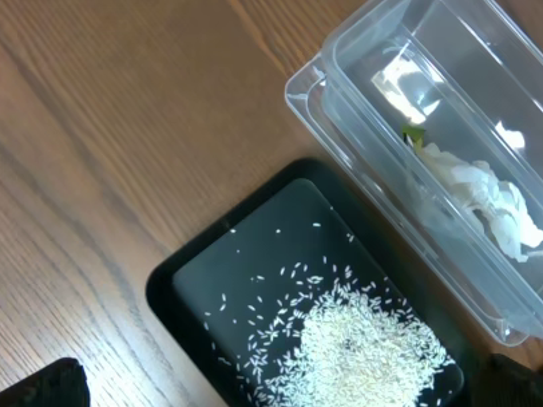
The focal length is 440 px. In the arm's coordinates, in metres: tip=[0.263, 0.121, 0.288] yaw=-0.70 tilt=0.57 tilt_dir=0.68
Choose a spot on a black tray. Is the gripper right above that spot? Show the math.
Black tray: at (302, 222)
Spot straight below the gripper: (235, 298)
Offset right in the image ≈ 0.061 m
Offset up in the image ≈ 0.069 m
Image right, in the arm's axes = (cos(yaw), sin(yaw)) = (cos(-0.70), sin(-0.70)) = (0.765, -0.644)
Image up, in the arm's axes = (-sin(yaw), cos(yaw)) = (0.644, 0.765)
Move = offset right · image right + offset up · image up = 0.061 · (0.765, -0.644) + 0.069 · (0.644, 0.765) = (0.091, 0.014) m
Goal = tip + move = (0.263, 0.121) + (0.091, 0.014) = (0.354, 0.135) m
Length of the move = √(0.091² + 0.014²) = 0.092 m
Lined up (within 0.02 m)? 0.092 ≥ 0.02, so no
